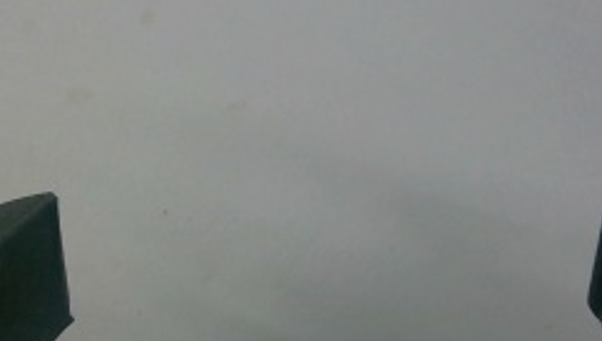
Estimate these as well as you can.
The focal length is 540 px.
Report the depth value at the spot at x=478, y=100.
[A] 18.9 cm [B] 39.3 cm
A
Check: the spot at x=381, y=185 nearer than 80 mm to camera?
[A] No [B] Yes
A
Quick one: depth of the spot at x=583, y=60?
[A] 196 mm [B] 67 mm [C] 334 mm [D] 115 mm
A
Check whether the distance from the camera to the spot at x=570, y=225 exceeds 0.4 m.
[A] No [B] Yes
A
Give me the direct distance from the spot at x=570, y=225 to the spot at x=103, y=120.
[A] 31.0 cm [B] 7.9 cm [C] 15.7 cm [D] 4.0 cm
C
